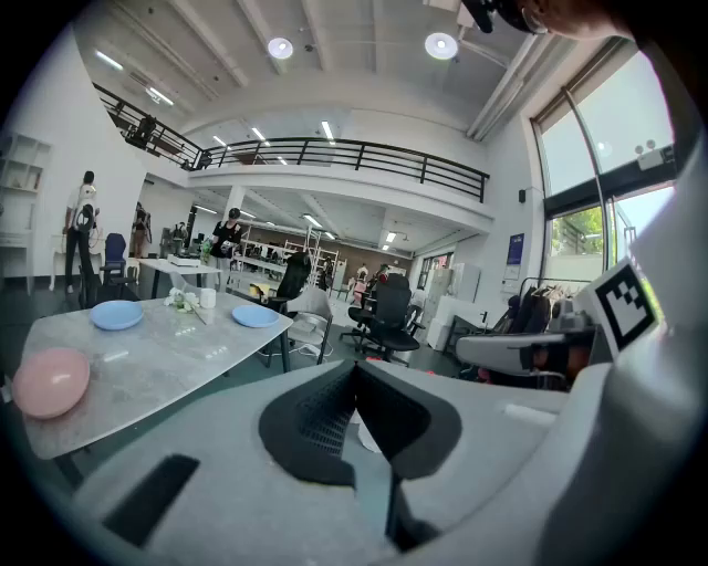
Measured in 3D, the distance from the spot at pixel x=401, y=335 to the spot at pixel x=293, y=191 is eleven feet.
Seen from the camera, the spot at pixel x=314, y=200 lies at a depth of thirteen feet.
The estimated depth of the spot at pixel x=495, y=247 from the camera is eight feet.
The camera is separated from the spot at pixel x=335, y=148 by ten feet.
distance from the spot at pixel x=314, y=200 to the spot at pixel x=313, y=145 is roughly four feet
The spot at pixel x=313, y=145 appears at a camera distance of ten feet.
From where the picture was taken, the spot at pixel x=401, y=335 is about six feet away.
